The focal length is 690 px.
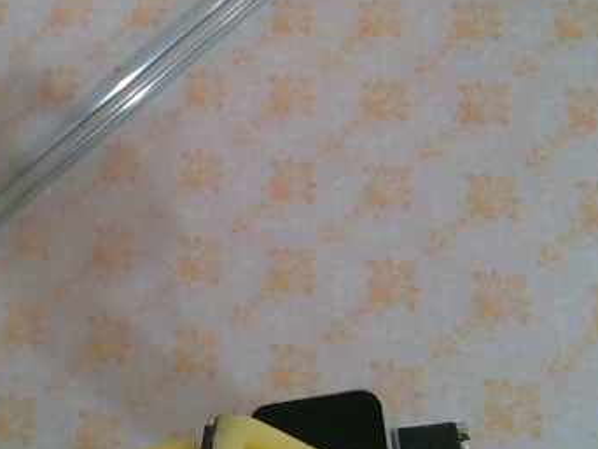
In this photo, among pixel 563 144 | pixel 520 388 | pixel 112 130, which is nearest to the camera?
pixel 520 388

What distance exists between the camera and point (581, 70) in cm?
69.0

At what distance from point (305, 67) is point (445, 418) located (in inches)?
14.54

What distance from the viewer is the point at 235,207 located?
695 millimetres

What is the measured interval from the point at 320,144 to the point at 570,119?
231 mm

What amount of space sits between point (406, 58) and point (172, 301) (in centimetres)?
34.2

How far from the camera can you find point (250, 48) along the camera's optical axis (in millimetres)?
743

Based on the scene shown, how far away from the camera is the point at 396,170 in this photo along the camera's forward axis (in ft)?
2.256

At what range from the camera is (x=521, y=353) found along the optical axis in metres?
0.628

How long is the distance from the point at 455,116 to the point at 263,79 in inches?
7.80

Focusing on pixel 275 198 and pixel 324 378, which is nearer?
pixel 324 378

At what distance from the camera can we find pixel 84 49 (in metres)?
0.656

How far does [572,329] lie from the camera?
62.9cm

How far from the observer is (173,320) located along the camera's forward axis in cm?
67.0

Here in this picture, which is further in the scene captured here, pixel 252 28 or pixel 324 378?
pixel 252 28

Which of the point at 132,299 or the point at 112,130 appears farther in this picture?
the point at 112,130

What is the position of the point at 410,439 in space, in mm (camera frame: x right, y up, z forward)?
(30, -60, 200)

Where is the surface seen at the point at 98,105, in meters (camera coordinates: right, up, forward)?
(-0.214, 0.128, 0.712)

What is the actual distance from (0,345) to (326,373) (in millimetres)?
333

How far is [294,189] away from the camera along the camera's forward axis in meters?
0.694

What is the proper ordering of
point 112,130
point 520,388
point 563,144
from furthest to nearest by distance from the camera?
point 112,130, point 563,144, point 520,388

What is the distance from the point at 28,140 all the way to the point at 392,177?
14.82 inches

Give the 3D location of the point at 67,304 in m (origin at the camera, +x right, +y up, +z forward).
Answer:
(-0.238, -0.083, 0.684)
